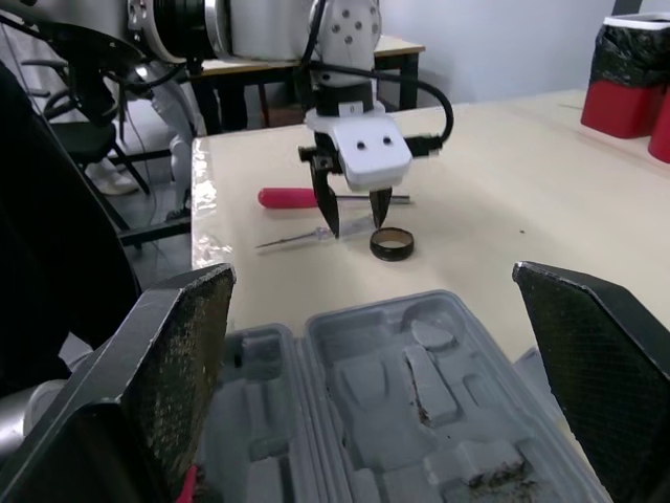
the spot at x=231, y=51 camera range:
29.6 centimeters
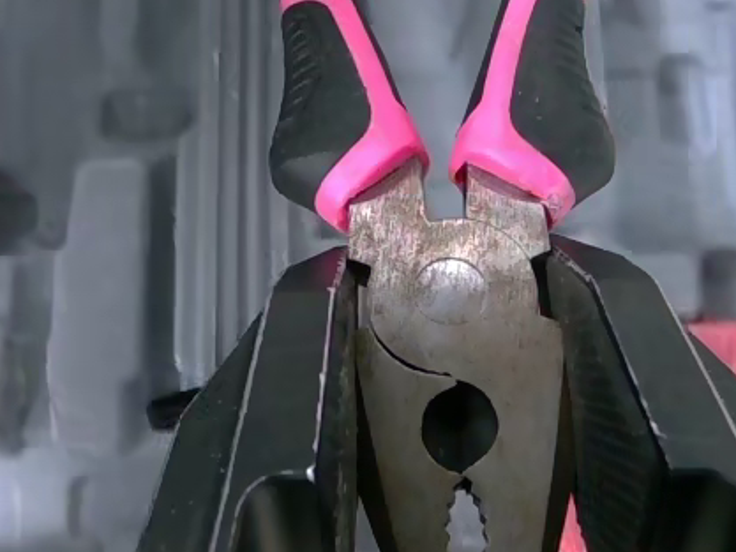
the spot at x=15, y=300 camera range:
15.5 centimeters
